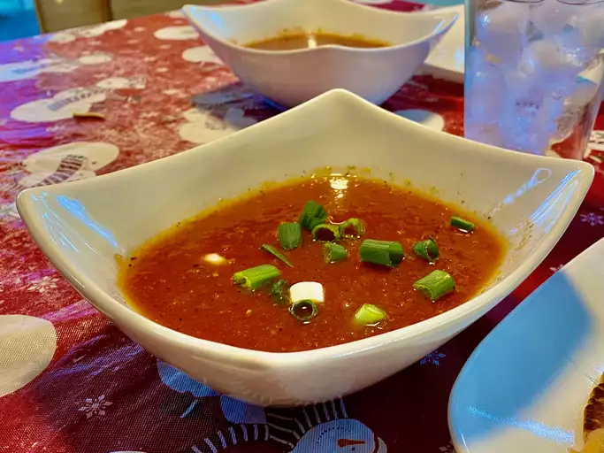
Work out how long the chopped green onion at column 256, row 276 is. Give it in centimetres.

1.4

Estimate depth: the chopped green onion at column 256, row 276. Give it in centimetres.

27.3

